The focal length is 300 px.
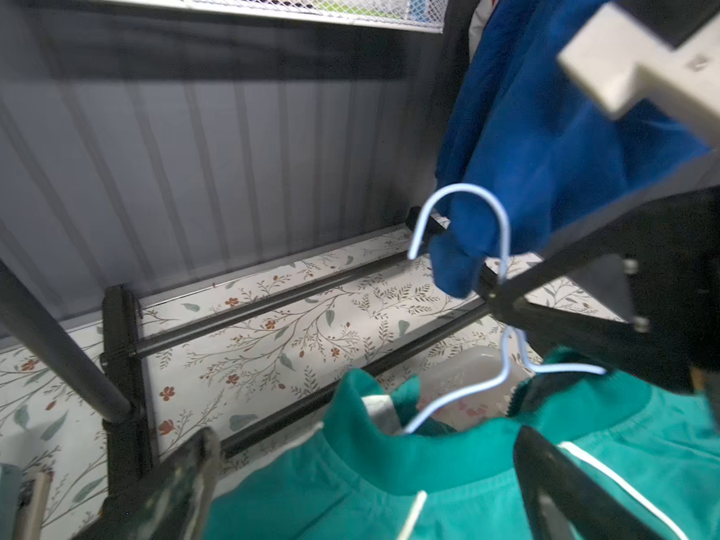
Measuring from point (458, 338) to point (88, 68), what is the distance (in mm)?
554

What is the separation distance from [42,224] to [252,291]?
0.849 feet

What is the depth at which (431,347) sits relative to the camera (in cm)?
46.7

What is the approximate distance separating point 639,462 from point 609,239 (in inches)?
6.81

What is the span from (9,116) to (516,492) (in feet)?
1.732

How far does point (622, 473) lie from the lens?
0.195 meters

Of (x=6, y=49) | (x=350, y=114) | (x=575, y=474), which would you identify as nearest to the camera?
(x=575, y=474)

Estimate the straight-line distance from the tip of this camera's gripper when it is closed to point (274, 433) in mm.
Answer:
308

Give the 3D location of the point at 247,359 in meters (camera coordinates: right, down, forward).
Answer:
(-0.154, 0.115, 0.416)

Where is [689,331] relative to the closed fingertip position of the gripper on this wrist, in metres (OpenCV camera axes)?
(0.116, -0.030, 0.011)

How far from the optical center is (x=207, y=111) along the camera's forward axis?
0.383 m

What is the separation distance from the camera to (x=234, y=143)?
0.424 m

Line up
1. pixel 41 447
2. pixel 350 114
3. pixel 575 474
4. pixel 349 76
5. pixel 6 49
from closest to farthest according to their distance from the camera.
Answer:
1. pixel 575 474
2. pixel 6 49
3. pixel 41 447
4. pixel 349 76
5. pixel 350 114

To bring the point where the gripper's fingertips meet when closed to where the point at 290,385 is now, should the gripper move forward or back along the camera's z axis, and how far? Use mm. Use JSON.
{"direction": "forward", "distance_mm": 303}

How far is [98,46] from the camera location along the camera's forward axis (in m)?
0.302

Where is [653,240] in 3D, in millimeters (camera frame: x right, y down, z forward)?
(106, -10, 108)

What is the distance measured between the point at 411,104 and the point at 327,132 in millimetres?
168

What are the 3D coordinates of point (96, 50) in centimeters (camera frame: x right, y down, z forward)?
(-26.2, -20.5, 30.4)

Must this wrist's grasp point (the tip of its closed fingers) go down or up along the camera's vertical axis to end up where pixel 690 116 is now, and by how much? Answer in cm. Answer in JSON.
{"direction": "up", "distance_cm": 10.3}

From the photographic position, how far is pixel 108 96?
0.328m

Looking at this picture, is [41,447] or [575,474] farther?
[41,447]

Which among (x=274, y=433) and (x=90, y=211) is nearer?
(x=274, y=433)

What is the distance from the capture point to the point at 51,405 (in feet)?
1.141

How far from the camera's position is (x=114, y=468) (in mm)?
284

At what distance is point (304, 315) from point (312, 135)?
10.50 inches

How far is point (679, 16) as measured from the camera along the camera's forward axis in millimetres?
102

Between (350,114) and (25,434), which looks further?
(350,114)
